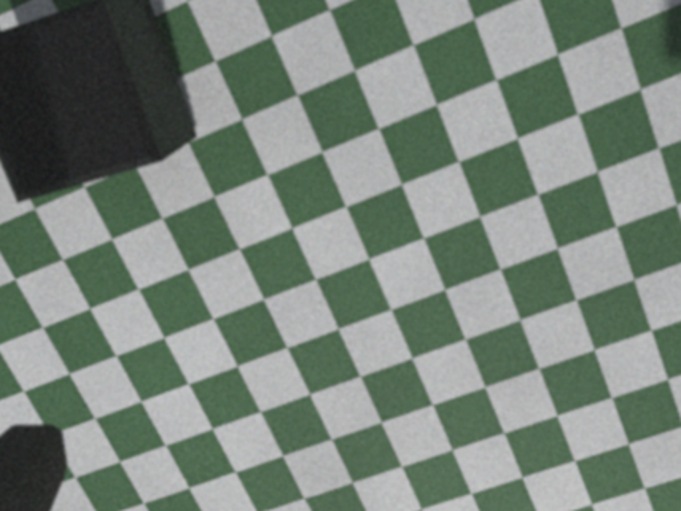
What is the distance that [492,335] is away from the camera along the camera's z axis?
0.14m

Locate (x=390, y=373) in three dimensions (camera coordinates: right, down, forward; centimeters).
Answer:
(0.9, 2.2, 14.4)

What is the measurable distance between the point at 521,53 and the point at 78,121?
0.07 meters

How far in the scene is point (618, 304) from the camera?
13.7 centimetres

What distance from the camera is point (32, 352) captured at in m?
0.15

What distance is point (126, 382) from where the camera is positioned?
0.15 meters

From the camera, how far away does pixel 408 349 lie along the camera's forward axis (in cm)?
14.3

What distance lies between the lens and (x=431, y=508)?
0.502 feet

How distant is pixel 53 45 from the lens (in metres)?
0.11

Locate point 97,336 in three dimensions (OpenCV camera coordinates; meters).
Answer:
(-0.045, 0.015, 0.146)

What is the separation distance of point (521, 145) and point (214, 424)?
0.08 metres

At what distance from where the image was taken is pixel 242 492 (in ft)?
0.51
